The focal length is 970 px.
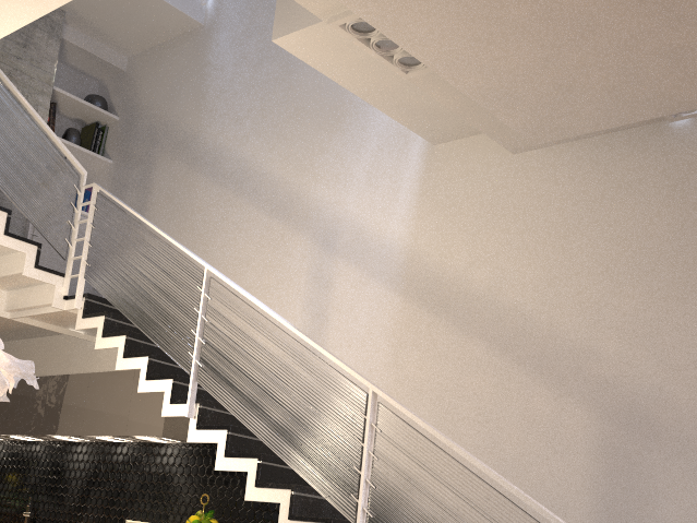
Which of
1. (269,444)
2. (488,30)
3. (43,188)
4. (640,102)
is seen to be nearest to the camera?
(488,30)

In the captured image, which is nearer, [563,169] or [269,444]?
[269,444]

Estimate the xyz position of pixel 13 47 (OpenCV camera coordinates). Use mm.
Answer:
(-2870, -1830, 8307)

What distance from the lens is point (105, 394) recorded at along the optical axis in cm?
763

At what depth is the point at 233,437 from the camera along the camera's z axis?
5.81 metres

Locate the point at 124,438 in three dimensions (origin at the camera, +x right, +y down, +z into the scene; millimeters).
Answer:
(-1782, 1404, 7520)

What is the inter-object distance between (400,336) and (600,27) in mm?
2494

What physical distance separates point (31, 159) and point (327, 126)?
7.40ft

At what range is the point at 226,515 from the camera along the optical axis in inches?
270

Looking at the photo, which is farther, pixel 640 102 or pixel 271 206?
pixel 271 206

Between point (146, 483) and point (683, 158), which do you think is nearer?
point (683, 158)

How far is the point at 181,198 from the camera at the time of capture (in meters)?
8.30

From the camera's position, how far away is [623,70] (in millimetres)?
4854

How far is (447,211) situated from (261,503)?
239 centimetres

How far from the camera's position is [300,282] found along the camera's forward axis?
23.2 ft

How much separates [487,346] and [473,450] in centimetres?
63

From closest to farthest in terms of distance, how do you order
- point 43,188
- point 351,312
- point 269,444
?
point 269,444 < point 351,312 < point 43,188

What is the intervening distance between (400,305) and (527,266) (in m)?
0.93

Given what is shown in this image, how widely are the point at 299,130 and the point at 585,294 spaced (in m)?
2.88

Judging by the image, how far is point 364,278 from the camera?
6682 millimetres

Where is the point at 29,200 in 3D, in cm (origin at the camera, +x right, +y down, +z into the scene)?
(-240, -46, 721)

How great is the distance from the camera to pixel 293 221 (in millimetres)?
7310

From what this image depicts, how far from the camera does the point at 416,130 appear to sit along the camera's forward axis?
21.1 ft
